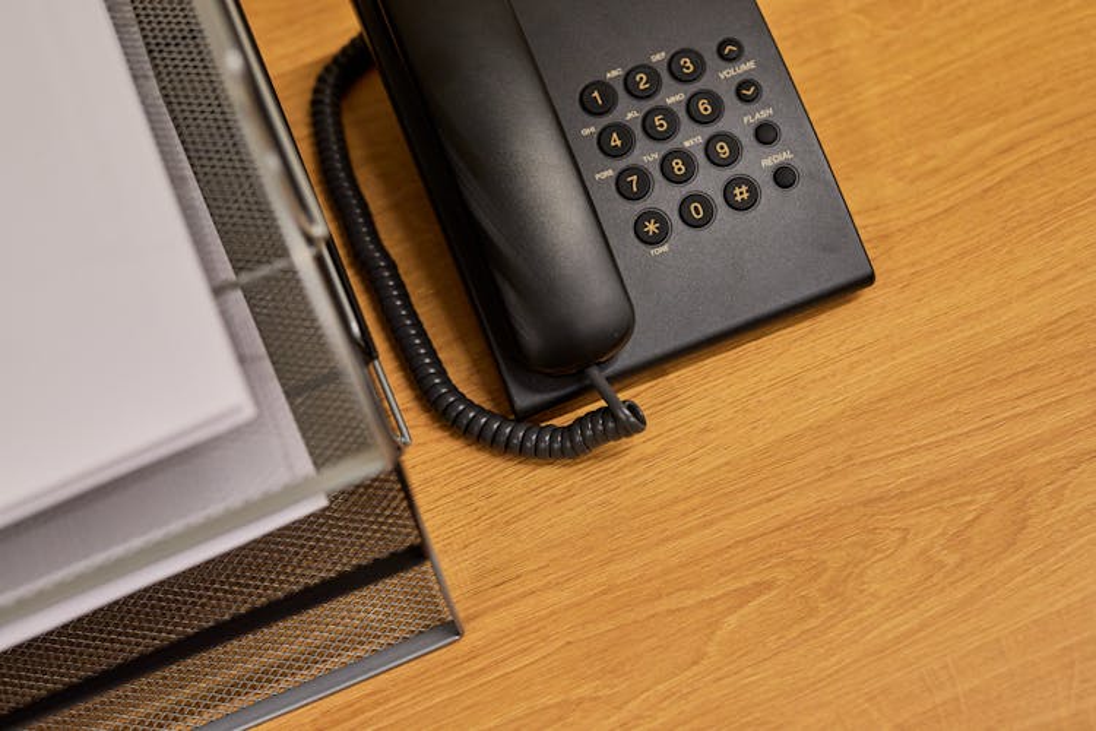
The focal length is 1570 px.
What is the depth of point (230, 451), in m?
0.50
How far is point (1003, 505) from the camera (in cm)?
61.5
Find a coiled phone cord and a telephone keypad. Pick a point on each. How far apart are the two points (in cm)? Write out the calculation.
Coiled phone cord: pixel (411, 320), depth ~ 61.6 cm
Telephone keypad: pixel (671, 127), depth ~ 61.2 cm
Difference in the image plane ~ 12.6 cm
Depth difference = 61.6 - 61.2 = 0.4 cm
Distance = sqrt(difference in the image plane**2 + depth difference**2) = sqrt(12.6**2 + 0.4**2) = 12.6 cm
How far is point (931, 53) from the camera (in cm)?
65.8
